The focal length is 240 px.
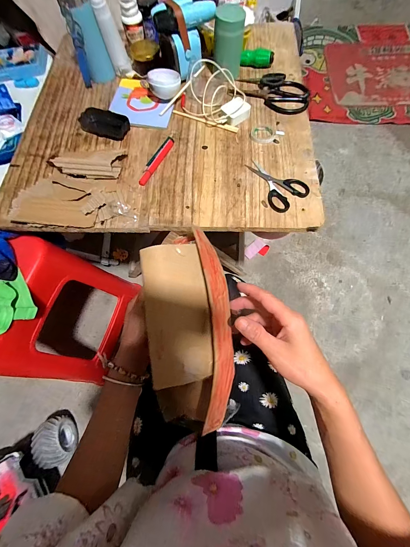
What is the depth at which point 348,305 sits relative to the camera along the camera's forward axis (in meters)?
0.94

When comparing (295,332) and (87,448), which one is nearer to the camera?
(295,332)

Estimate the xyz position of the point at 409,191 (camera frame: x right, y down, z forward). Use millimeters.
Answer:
(999, -403, 1163)

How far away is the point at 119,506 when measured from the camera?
0.26 meters

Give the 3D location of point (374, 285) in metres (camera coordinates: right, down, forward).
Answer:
(0.691, 0.049, 0.968)

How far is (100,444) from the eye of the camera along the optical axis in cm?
31.1

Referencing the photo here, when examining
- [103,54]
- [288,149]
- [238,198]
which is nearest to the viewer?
[238,198]

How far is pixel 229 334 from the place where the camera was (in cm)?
29.6

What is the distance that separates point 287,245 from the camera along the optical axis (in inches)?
40.80

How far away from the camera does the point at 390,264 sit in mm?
1007

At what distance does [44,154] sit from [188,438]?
25.96 inches

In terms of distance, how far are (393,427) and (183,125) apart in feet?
3.71

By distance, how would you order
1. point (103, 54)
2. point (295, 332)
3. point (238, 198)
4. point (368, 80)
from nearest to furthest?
1. point (295, 332)
2. point (238, 198)
3. point (103, 54)
4. point (368, 80)

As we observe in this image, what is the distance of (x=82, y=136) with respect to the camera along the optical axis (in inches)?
21.92

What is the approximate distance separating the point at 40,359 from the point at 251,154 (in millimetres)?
664

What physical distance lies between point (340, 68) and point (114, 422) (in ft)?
7.00

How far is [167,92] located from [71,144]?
0.25 metres

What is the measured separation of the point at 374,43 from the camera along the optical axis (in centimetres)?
159.1

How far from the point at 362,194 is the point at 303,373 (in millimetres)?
1203

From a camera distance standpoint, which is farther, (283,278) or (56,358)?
(283,278)

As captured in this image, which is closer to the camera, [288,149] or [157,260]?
[157,260]

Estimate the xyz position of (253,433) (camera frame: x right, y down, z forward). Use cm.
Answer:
(8.4, 27.7, 41.4)

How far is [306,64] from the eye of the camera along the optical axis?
1498mm
